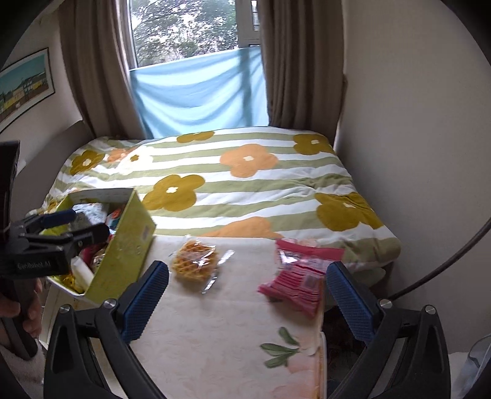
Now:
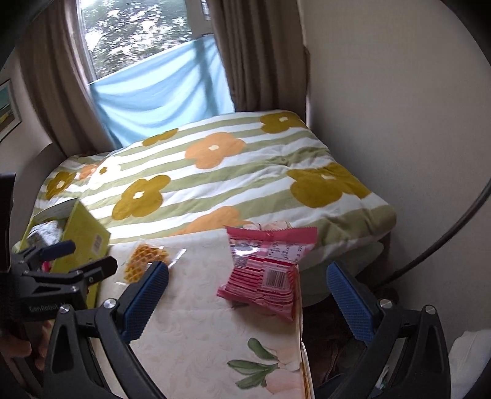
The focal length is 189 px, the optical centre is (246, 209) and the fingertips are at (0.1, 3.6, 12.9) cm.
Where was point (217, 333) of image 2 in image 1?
[254, 321]
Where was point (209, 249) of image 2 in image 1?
[254, 254]
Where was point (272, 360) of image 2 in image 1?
[295, 345]
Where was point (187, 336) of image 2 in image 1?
[228, 322]
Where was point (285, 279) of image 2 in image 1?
[317, 283]
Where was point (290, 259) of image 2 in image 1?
[323, 269]
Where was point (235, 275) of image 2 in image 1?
[282, 276]
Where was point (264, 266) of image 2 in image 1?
[304, 272]
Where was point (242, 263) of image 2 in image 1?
[289, 268]
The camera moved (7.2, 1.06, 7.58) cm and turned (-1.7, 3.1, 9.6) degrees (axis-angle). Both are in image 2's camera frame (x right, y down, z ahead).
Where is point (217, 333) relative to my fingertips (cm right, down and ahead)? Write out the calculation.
Same point in image 1: (254, 321)
Lens distortion: too large to triangulate
Depth by eye ≈ 21.8 cm
Right of the camera ≈ -4.0 cm
Down from the camera ≈ 17.3 cm
From the fingertips = (right, down, depth) − fingertips = (-4.0, 17.3, 21.8) − (0.1, 3.6, 12.9) = (-4.1, 13.7, 8.9) cm
Would the fingertips close on that exact spot? no
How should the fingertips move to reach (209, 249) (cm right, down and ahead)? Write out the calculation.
Same point in image 1: (254, 254)
Lens distortion: small
Without the rotation = (254, 254) rotated by (1.7, -3.1, -9.6) degrees = (251, 247)
Shift in x = 251 − 209 = 42 px
Pixels from centre = 251 − 246 = 5 px
Depth = (focal length × move right − pixels from centre × move ahead) / shift = (189 × 7.2 − 5 × 7.58) / 42 = (1360.8 − 37.9) / 42 = 1322.9 / 42 = 31.5 cm
Right of the camera ≈ -6.3 cm
Down from the camera ≈ 6.9 cm
From the fingertips = (right, down, depth) − fingertips = (-6.3, 6.9, 31.5) − (0.1, 3.6, 12.9) = (-6.4, 3.3, 18.6) cm
Would the fingertips close on that exact spot? no
